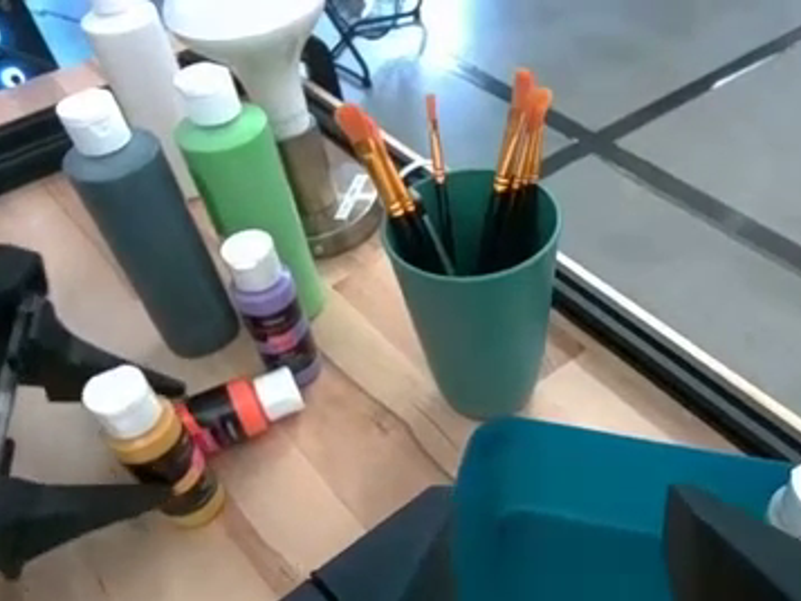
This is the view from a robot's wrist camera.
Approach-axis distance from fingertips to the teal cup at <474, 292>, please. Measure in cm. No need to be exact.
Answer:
23
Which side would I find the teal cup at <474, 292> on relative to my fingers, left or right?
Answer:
left
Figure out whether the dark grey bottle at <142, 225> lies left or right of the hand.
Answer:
left
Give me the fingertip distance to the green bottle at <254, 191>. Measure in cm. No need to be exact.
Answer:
36
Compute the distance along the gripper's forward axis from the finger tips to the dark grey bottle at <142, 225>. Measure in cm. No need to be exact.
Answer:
31
